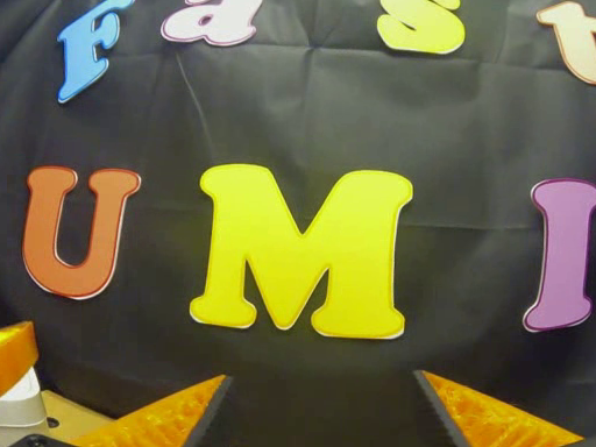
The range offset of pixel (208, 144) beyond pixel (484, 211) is 3.4 inches.
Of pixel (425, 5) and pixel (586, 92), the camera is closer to pixel (586, 92).
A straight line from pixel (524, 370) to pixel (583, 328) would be 5.5 inches long.
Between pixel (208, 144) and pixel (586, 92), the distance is 30.0 inches.
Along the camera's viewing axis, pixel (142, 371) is 23.1 inches out.
